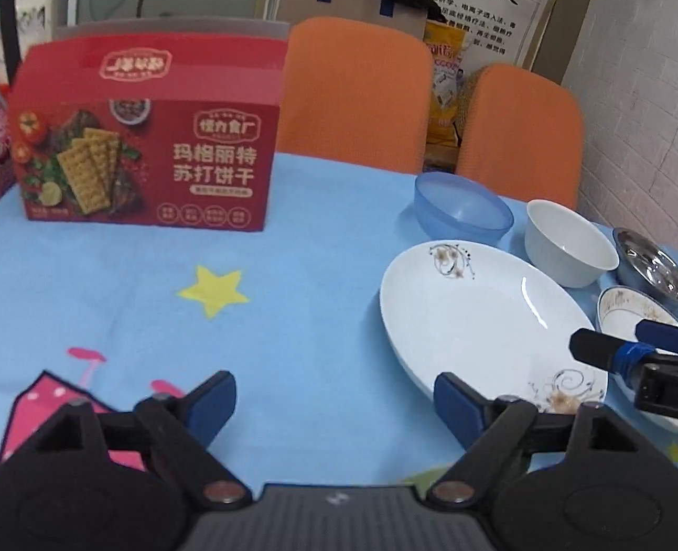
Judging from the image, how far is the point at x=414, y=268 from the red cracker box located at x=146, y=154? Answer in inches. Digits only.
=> 8.6
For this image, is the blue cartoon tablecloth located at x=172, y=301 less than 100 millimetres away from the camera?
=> No.
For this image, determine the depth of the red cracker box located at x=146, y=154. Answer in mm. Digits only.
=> 257
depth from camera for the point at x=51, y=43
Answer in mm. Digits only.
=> 209
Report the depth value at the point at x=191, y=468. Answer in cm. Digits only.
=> 6.5
